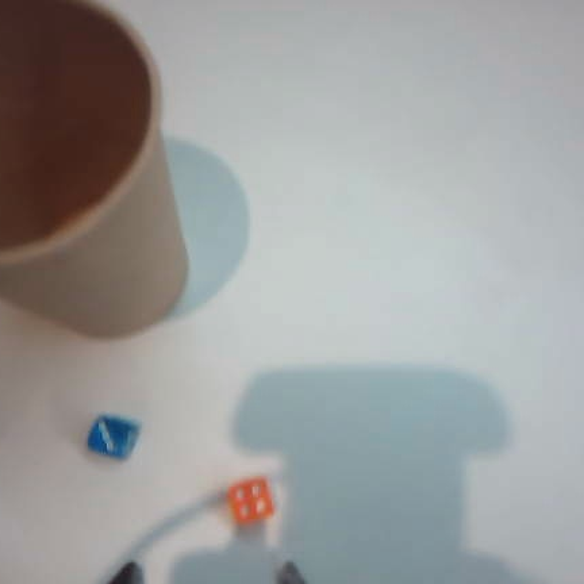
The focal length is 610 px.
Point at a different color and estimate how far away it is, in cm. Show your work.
Position in the image: (252, 503)
Edges: (244, 480), (257, 521)
Span in pixels = √((257 - 244)² + (521 - 480)²) = 43 px
Physical span ≈ 1.3 cm
Distance = focal length × physical span / span in pixels = 610 × 1.3 / 43 = 18.4 cm
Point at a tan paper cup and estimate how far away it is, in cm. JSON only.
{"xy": [18, 176], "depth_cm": 19.6}
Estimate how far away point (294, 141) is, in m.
0.237
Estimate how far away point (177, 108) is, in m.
0.245
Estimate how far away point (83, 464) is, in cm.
20.5
